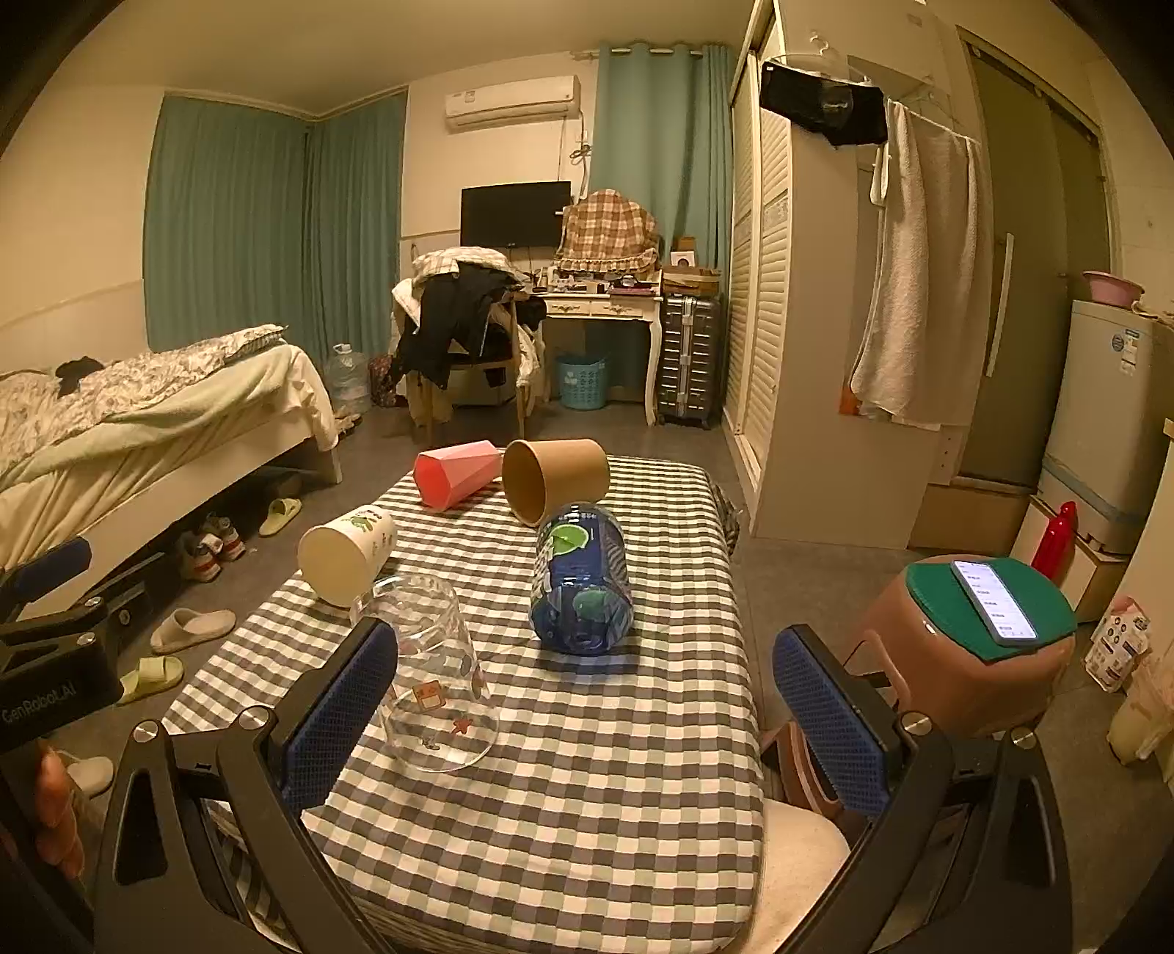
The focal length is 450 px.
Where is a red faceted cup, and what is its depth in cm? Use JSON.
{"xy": [451, 473], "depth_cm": 46.6}
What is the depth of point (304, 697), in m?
0.067
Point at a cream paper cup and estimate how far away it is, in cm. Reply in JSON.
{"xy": [344, 553], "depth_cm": 30.9}
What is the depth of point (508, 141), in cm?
224.4
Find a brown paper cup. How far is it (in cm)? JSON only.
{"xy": [555, 478], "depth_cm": 42.7}
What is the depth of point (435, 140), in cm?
229.8
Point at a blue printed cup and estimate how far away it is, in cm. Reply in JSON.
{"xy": [582, 583], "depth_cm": 27.2}
